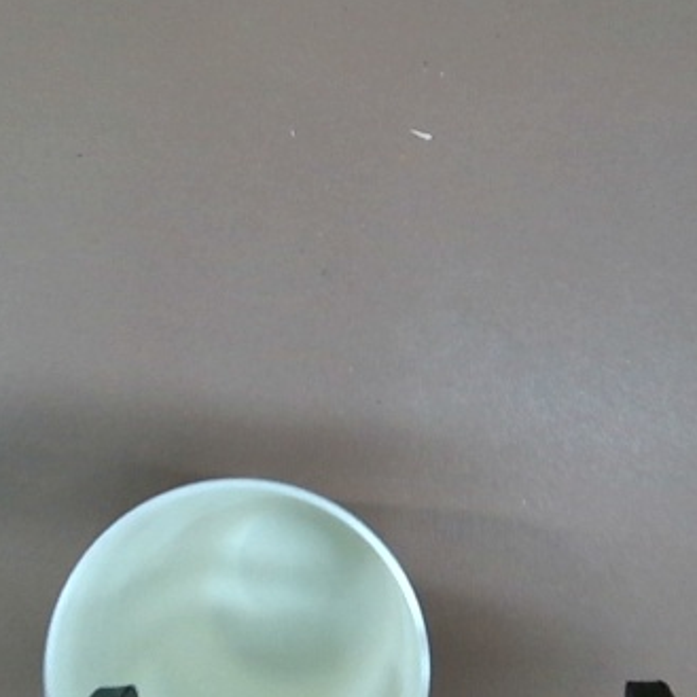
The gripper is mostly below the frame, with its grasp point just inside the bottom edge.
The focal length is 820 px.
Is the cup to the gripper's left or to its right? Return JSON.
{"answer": "left"}
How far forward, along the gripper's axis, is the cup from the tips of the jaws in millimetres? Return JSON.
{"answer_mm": 71}
